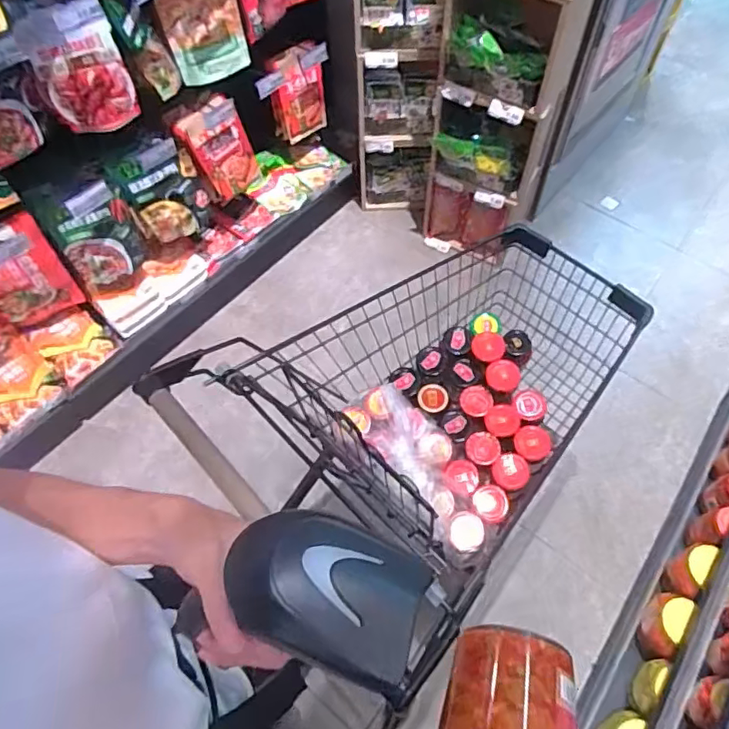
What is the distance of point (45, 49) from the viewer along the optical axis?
1.069 m

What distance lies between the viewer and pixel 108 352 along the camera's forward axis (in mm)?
1511

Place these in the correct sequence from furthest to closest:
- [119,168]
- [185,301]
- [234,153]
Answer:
1. [185,301]
2. [234,153]
3. [119,168]

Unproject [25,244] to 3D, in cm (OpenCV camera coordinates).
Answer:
(-68.9, -24.9, 116.5)

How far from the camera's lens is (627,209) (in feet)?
6.589

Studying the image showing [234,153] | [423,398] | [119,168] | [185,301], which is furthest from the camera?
[185,301]

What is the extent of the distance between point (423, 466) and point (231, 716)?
21.78 inches

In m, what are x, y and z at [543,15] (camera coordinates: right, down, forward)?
(0.404, -0.790, 1.170)

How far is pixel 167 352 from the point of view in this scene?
1.637 meters

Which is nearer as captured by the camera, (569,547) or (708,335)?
(569,547)

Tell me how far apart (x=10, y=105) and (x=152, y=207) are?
1.213 ft

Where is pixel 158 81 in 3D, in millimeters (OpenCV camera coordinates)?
(-461, -640, 1240)

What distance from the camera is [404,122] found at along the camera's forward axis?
1.701 meters

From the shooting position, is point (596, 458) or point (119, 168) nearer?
point (119, 168)

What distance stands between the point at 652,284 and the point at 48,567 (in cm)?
195.6

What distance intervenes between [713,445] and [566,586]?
521mm

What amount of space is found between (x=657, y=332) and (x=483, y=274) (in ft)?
3.316

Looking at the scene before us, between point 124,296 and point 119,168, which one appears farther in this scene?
point 124,296

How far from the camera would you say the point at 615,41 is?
4.994ft

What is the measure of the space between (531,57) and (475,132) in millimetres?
262

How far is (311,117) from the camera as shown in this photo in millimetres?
1747

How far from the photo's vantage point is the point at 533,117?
4.495 ft

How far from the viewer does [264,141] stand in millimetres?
1839
